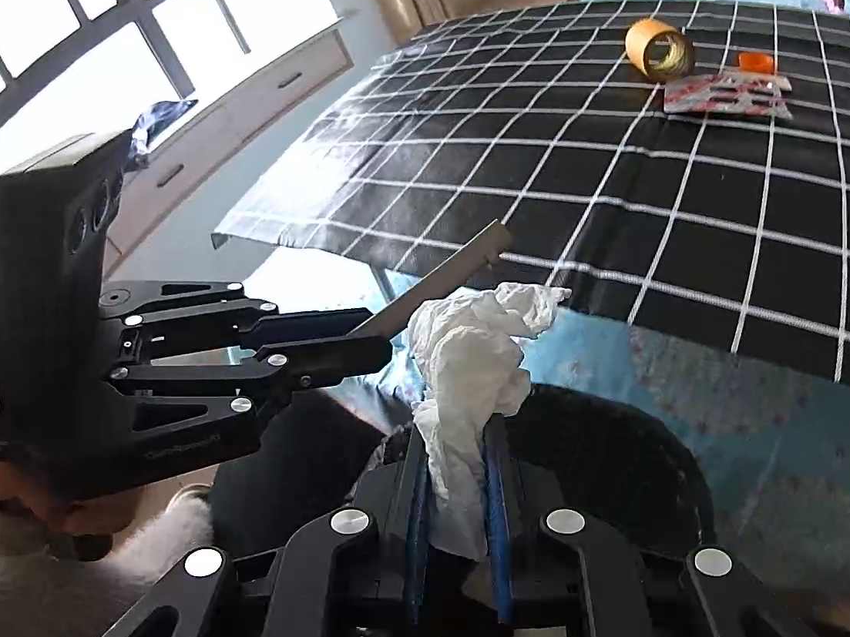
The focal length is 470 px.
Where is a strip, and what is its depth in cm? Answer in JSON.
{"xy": [451, 278], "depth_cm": 19.5}
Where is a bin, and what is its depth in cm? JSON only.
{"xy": [621, 447], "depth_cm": 29.0}
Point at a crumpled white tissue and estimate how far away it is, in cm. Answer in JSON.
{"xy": [472, 356], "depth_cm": 11.0}
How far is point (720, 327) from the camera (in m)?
0.18
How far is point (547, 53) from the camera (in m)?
0.42
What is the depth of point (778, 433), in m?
0.37
